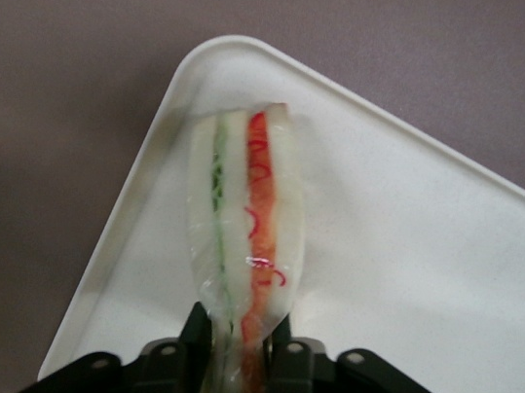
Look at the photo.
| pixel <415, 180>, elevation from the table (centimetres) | 0.0 |
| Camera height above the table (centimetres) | 20.3 |
